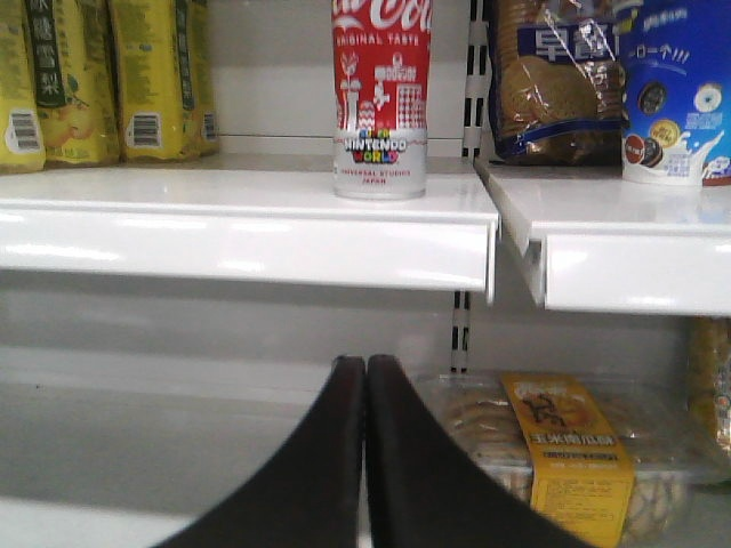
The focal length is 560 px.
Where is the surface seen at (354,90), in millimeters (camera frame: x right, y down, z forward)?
(-5, -83, 286)

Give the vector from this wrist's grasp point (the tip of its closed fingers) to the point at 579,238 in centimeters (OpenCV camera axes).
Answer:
(8.6, -3.7, 10.6)

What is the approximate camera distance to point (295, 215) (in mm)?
269

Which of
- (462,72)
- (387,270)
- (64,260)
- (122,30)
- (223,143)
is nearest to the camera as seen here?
(387,270)

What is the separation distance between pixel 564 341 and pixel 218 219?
46.5cm

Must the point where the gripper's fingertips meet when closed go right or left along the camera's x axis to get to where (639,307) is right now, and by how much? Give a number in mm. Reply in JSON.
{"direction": "right", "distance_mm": 107}

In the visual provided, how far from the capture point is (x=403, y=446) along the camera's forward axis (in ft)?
0.265

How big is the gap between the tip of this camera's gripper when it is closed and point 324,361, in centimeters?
55.6

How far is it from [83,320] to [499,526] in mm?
737

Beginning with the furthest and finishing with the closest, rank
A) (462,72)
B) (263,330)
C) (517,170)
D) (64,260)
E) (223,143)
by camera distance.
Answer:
1. (263,330)
2. (223,143)
3. (462,72)
4. (517,170)
5. (64,260)

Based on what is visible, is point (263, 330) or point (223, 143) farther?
point (263, 330)

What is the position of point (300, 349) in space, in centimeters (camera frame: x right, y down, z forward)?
(-7.5, 11.3, 66.7)

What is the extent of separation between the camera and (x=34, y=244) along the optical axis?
28.0 cm

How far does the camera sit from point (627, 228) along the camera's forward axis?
0.747 ft

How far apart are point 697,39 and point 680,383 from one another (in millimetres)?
400

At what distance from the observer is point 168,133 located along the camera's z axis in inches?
19.46

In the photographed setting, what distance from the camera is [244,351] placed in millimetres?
678

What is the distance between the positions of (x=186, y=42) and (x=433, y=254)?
14.80 inches

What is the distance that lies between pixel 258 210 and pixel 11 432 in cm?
53.3

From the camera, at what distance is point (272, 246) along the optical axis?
0.866 feet

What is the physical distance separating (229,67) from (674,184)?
17.39 inches

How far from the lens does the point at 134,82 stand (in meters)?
0.487

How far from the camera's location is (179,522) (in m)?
0.489

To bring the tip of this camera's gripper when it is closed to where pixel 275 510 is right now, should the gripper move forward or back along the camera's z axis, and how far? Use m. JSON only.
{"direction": "back", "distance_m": 0.056}

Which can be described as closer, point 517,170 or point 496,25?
point 517,170

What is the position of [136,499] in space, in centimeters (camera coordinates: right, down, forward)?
(-20.7, 22.4, 51.7)
